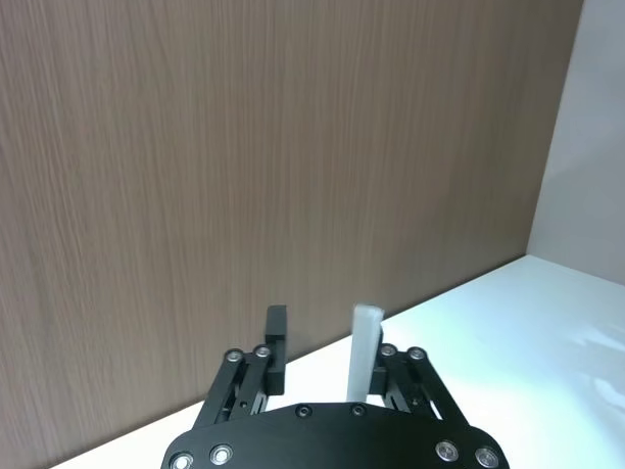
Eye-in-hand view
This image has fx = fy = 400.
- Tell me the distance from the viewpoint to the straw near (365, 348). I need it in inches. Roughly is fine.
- 6 in.
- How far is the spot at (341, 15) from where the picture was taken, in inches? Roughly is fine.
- 14 in.
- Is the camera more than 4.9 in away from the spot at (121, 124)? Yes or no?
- Yes.
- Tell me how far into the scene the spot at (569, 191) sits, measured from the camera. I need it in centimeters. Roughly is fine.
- 69 cm.
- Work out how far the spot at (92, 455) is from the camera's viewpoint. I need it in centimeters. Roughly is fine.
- 33 cm.
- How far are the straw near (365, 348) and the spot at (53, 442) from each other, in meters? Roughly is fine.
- 0.30 m.
